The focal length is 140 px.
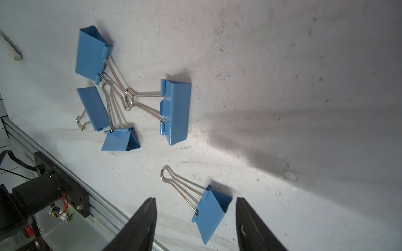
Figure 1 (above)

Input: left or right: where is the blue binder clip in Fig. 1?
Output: left
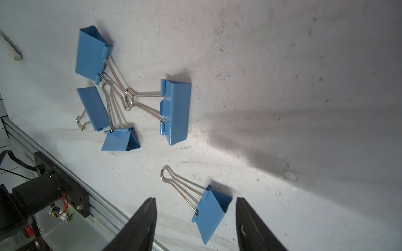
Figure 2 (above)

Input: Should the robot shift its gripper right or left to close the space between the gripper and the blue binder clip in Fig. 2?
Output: left
